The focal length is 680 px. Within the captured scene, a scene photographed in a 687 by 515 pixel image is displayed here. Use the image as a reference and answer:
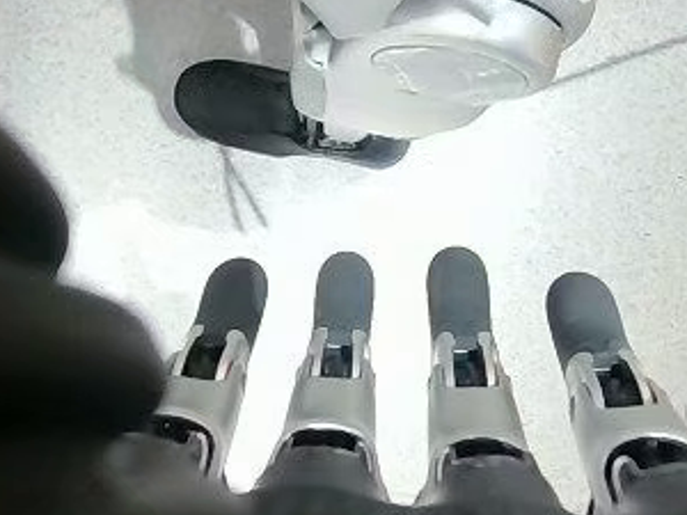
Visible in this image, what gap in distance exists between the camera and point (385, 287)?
0.503 meters

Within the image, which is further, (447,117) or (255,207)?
(255,207)

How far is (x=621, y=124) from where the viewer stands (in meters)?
0.513

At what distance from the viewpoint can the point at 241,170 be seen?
1.603ft

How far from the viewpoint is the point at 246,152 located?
47.5 centimetres

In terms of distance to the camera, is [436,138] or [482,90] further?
[436,138]

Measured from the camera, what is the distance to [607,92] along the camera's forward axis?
1.677 feet

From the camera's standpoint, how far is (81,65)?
47.1 cm

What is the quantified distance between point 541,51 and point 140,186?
0.315 m

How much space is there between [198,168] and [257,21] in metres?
0.111

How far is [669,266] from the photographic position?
51.9 cm

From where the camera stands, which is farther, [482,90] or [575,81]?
[575,81]

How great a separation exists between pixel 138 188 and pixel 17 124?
0.090 m

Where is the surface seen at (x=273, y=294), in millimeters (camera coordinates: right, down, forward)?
(-51, 26, 497)

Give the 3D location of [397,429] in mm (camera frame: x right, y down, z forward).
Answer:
(41, 129, 505)

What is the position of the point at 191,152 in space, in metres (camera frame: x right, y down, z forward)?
(-0.108, -0.075, 0.484)

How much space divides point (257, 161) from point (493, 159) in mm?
173

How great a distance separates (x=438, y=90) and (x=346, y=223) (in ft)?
0.704

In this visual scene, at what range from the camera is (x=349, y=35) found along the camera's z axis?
25.8 centimetres

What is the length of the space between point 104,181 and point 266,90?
0.133 m

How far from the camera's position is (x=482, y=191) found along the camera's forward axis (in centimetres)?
50.6
